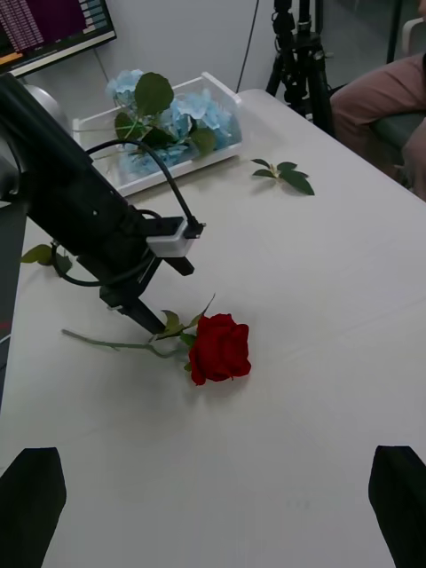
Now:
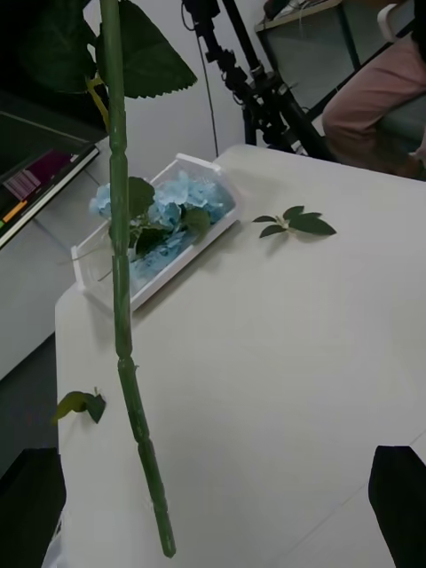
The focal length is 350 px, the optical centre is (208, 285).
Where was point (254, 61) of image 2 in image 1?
[305, 14]
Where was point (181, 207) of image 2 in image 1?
[193, 122]
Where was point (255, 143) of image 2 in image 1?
[274, 94]
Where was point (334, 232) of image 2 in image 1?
[313, 193]
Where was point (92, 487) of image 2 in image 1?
[46, 322]
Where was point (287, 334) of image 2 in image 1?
[248, 255]
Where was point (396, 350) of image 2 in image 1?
[323, 288]
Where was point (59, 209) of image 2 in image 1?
[52, 79]
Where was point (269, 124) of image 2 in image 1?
[294, 83]
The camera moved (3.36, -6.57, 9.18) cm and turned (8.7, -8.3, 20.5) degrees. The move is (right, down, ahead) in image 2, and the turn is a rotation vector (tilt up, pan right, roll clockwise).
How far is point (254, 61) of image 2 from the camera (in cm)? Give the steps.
In image 1: (305, 14)
Lens distortion: small
With the camera's turn undone = (305, 14) rotated by (-8.7, 8.3, -20.5) degrees = (261, 60)
Disparity in x = 261 - 254 = 7 px, too small to triangulate
Depth by eye ≈ 102.1 cm
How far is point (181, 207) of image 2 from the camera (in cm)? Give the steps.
In image 1: (193, 122)
Lens distortion: small
With the camera's turn undone = (193, 122) rotated by (-8.7, 8.3, -20.5) degrees = (198, 188)
Disparity in y = 188 - 207 = -19 px
Pixels from centre = 188 - 285 = -97 px
Depth = (focal length × move down - pixels from centre × move ahead) / disparity = (350 × (-6.57) - (-97) × 9.18) / (-19) = (-2299.5 - (-890.46)) / (-19) = -1409.04 / (-19) = 74.2 cm
